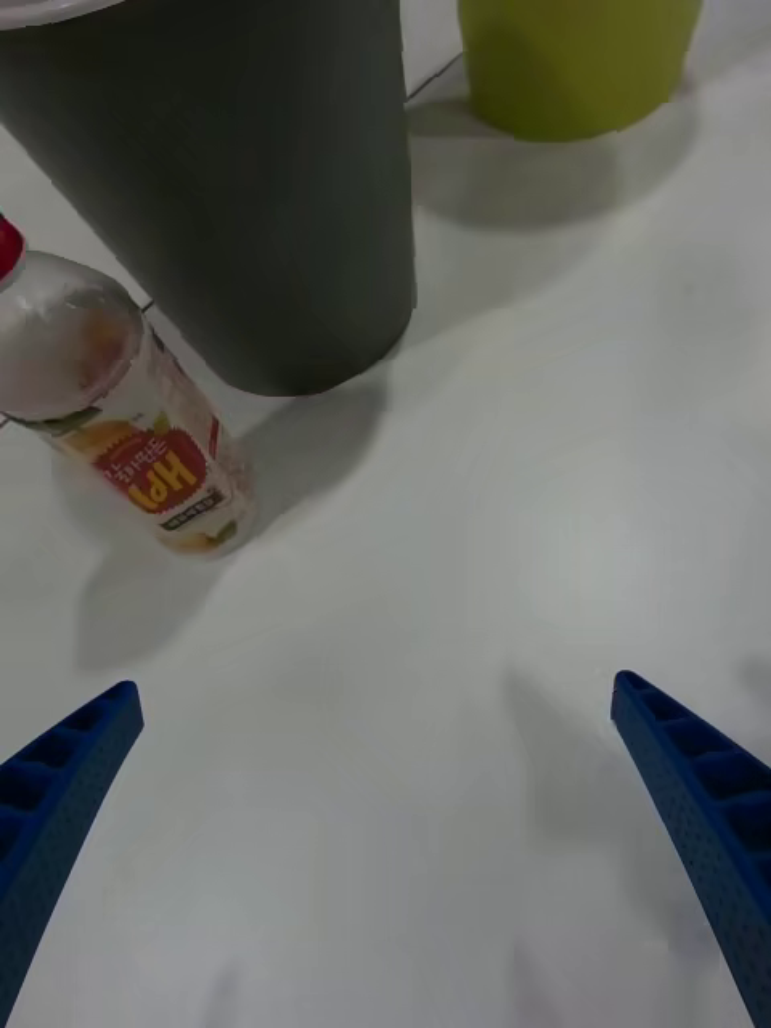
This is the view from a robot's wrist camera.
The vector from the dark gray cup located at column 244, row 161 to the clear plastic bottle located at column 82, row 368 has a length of 0.105 m.
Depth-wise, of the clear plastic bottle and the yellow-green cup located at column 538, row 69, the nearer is the clear plastic bottle.
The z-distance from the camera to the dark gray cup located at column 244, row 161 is 0.250 m.
